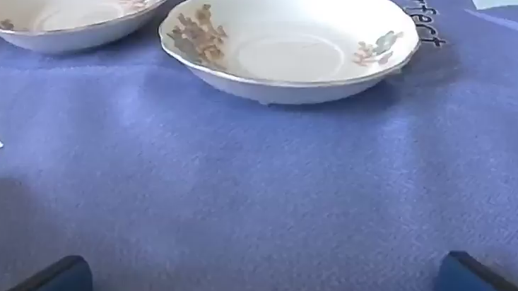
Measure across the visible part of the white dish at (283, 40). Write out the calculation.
Physical size ≈ 12.2 cm
Opposite edges: (161, 41), (418, 41)
Size in the image = 418 - 161 = 257 px
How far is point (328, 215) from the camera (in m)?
0.190
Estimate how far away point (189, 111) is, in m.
0.241
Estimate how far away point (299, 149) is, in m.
0.219
